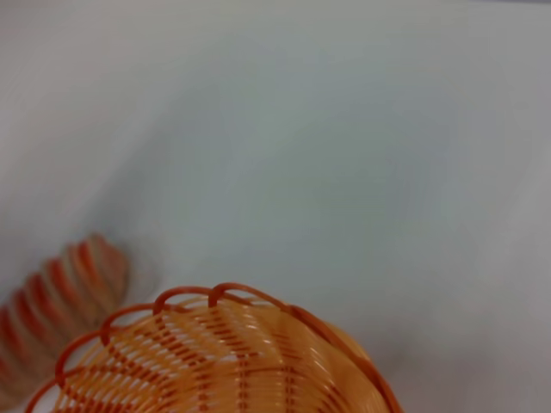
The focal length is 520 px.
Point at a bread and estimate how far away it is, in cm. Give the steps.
Pixel: (60, 305)
Edge pixels: (18, 289), (71, 341)
Size in the image = √((71 - 18)² + (341 - 289)²) = 74 px
Physical size ≈ 5.3 cm
Distance from the camera = focal length × physical size / size in the image = 520 × 5.3 / 74 = 37.2 cm
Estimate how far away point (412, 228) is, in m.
0.297
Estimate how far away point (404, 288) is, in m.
0.281
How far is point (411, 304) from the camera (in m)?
0.276
